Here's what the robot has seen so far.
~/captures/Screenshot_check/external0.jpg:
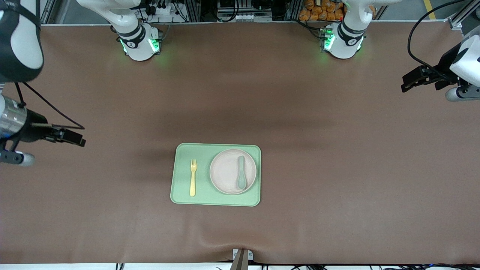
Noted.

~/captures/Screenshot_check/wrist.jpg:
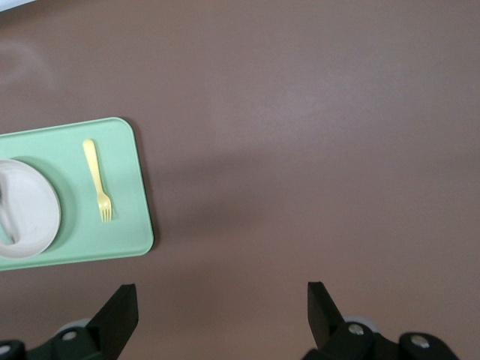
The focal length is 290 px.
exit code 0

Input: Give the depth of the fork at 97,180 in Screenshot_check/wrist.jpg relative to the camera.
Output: About 0.550 metres
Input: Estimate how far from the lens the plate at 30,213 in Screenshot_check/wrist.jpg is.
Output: About 0.569 metres
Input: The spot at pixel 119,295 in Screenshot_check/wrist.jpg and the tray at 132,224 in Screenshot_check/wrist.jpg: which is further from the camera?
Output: The tray at 132,224 in Screenshot_check/wrist.jpg
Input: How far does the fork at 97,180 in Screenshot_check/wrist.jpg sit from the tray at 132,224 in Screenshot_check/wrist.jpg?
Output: About 0.107 metres
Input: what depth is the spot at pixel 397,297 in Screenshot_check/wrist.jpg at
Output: About 0.554 metres
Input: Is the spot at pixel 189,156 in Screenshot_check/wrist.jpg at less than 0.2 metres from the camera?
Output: No
